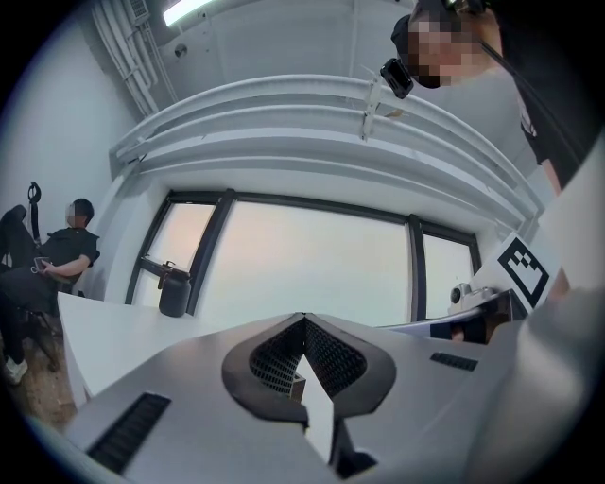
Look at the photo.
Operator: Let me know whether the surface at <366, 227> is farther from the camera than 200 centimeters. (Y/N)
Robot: N
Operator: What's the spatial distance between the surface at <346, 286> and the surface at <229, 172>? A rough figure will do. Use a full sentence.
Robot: As the crow flies, the surface at <346, 286> to the surface at <229, 172> is 126 centimeters.
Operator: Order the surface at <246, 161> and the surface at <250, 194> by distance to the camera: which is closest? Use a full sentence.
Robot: Out of the surface at <246, 161> and the surface at <250, 194>, closest to the camera is the surface at <246, 161>.
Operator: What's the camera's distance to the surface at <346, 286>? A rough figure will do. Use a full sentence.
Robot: The camera depth at the surface at <346, 286> is 96 centimeters.
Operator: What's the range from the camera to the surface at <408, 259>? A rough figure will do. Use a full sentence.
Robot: Along the camera's viewing axis, the surface at <408, 259> is 99 centimeters out.
